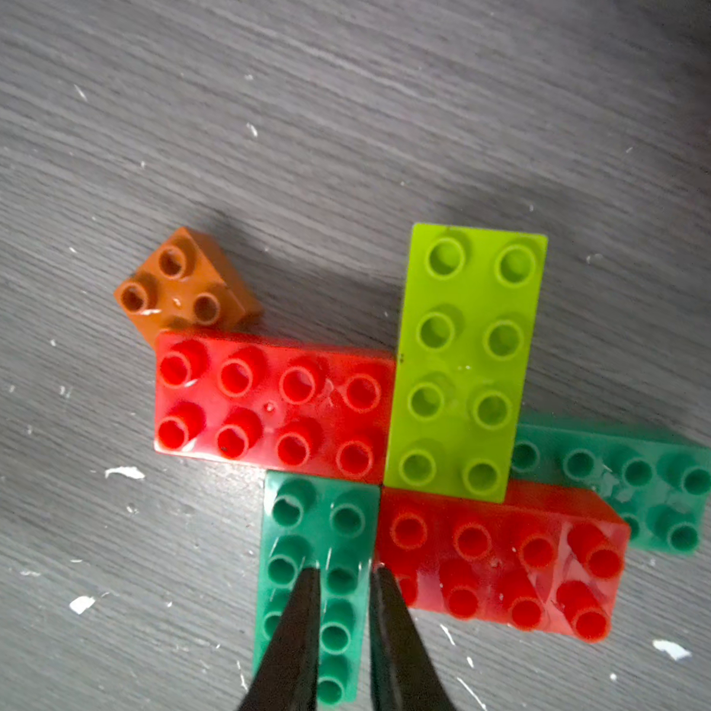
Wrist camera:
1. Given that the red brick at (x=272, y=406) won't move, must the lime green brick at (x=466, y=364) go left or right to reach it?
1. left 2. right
1
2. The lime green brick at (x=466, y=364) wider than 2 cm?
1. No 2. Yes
2
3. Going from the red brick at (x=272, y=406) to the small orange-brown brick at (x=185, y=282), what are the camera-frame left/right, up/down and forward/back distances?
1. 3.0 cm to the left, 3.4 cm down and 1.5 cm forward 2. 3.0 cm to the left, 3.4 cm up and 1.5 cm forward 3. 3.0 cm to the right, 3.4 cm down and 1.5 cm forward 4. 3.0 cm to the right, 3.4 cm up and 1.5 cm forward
2
